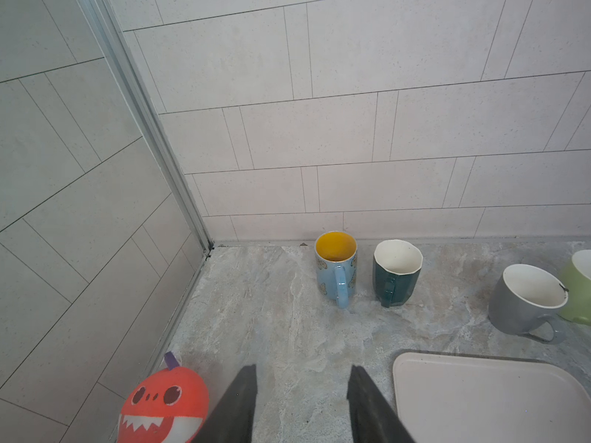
How much distance separates the camera from pixel (193, 308)? No need to be exact. -> 22 inches
So how far away from us is pixel (351, 305) in this picture? No need to be exact. -> 20 inches
Find out if pixel (464, 19) is farther than 6 inches from the camera
Yes or no? -> yes
how about pixel (115, 297), is it farther than 10 inches from the camera
Yes or no? -> yes
Depth to pixel (23, 90), please. No need to be exact. -> 14 inches
What's the z-distance of pixel (391, 148) from the camera? No need to be exact. -> 21 inches
